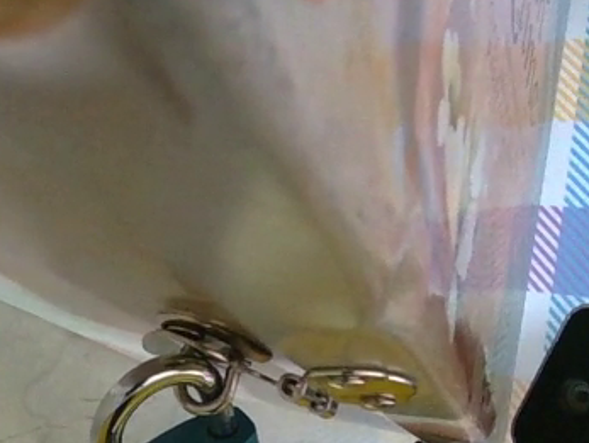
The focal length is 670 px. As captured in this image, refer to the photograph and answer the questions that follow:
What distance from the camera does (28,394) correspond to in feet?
0.432

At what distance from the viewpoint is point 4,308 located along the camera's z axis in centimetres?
12.5

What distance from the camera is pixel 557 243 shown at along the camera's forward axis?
0.697 m

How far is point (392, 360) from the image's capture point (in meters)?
0.098

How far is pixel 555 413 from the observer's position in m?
0.163

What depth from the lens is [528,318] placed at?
0.687 meters

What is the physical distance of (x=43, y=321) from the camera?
0.135 m

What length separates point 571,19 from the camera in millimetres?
749

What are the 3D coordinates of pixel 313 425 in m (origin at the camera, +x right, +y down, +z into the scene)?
(0.009, 0.092, 0.298)

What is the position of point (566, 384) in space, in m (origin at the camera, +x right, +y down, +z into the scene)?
(0.064, 0.039, 0.162)

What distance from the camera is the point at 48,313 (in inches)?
5.18
